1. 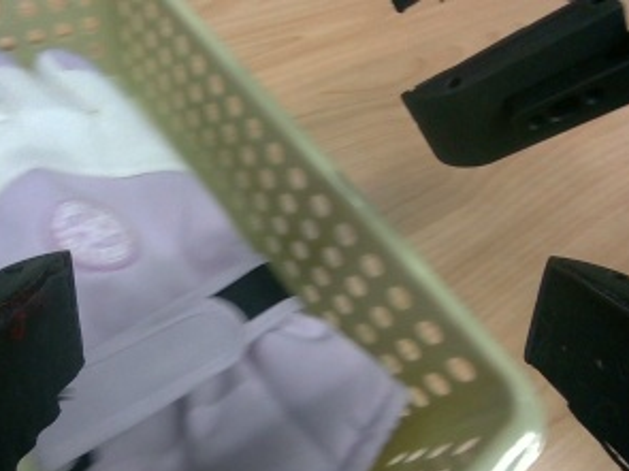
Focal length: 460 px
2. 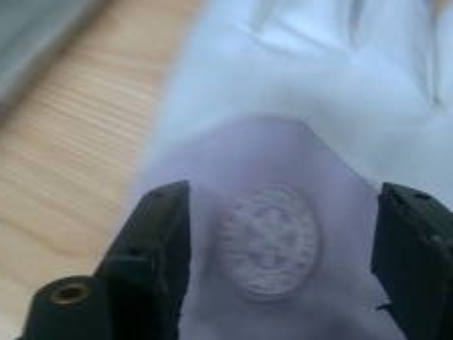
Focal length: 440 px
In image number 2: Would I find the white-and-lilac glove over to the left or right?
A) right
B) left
A)
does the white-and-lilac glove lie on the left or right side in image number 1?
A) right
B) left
B)
